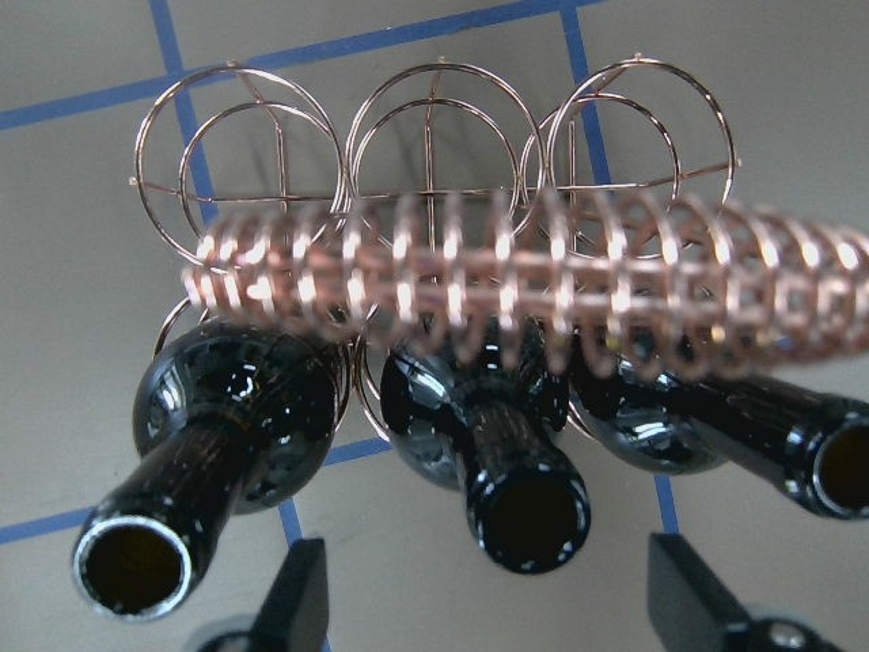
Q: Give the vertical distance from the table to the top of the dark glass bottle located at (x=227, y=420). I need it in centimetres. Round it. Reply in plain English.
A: Its top is 25 cm up.
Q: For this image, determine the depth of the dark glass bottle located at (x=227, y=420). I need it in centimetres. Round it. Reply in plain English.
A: I'd estimate 19 cm.
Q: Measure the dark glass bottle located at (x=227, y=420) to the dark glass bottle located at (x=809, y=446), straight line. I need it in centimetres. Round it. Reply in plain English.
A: My estimate is 15 cm.
